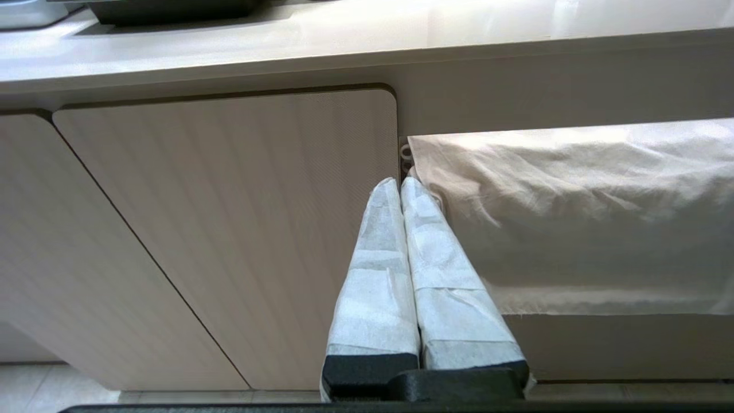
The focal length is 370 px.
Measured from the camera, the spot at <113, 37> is 49 cm away.
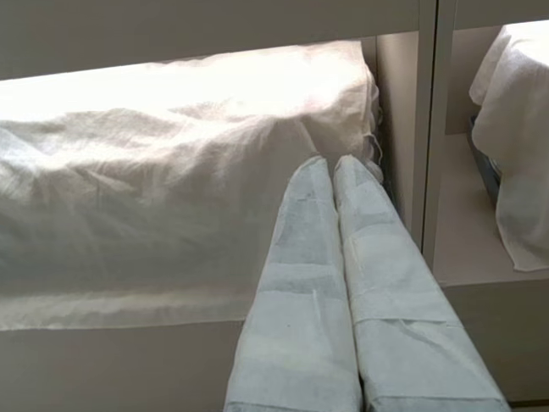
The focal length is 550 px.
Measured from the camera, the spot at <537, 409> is 103 cm away.
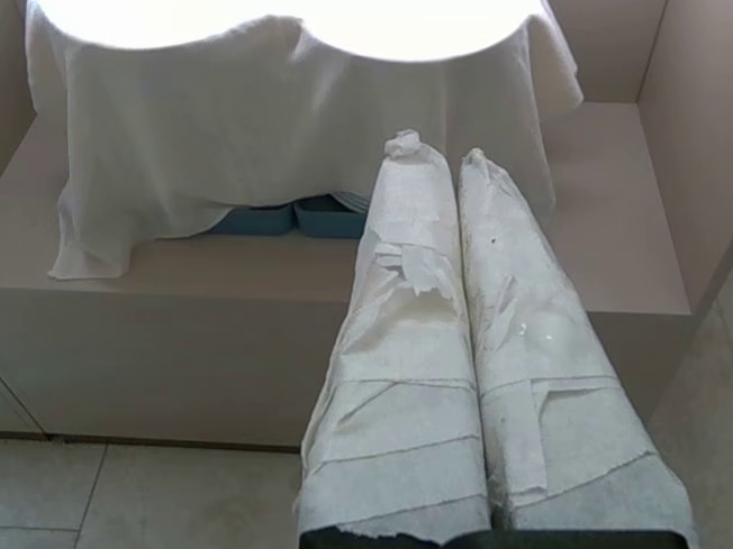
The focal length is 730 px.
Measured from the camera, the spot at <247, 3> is 67 cm away.
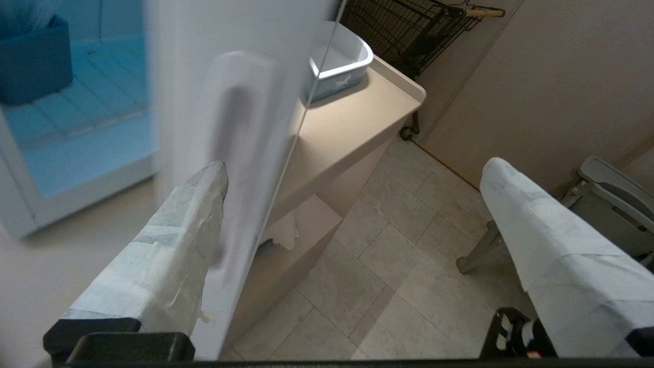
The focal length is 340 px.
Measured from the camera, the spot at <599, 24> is 150 cm away.
